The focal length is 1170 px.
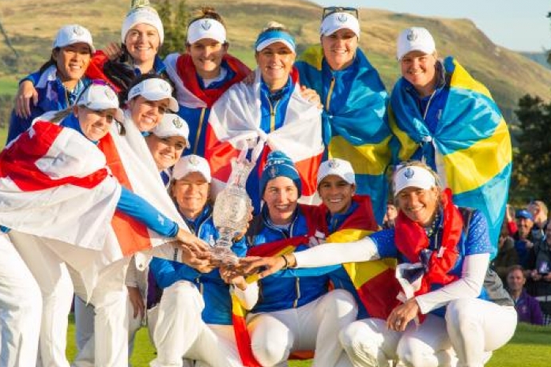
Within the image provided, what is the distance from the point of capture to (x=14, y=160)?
6992mm

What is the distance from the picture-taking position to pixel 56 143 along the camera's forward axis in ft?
22.7

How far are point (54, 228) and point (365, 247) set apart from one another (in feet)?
7.07

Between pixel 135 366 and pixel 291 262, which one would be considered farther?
pixel 135 366

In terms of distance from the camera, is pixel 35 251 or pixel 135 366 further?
pixel 135 366

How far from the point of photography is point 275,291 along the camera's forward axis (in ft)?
26.8

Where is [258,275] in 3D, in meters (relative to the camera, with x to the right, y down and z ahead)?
(-0.12, 0.61, 7.81)

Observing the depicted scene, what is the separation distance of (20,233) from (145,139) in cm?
135

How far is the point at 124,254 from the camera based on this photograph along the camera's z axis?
7.47 meters

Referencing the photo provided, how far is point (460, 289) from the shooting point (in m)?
7.71

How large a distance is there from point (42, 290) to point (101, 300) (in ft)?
1.41

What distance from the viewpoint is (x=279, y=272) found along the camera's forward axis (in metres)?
7.93

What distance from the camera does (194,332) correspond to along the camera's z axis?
7812 millimetres

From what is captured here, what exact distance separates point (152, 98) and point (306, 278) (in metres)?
1.63

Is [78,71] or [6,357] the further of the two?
[78,71]

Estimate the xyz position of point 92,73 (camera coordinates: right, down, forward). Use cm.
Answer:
(-138, -83, 880)

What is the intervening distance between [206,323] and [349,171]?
145cm

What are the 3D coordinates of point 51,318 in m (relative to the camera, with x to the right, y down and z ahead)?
(-1.41, 0.85, 7.37)

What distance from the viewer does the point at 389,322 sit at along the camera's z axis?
770cm

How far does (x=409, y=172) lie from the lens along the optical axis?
770 centimetres

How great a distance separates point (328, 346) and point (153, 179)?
63.6 inches
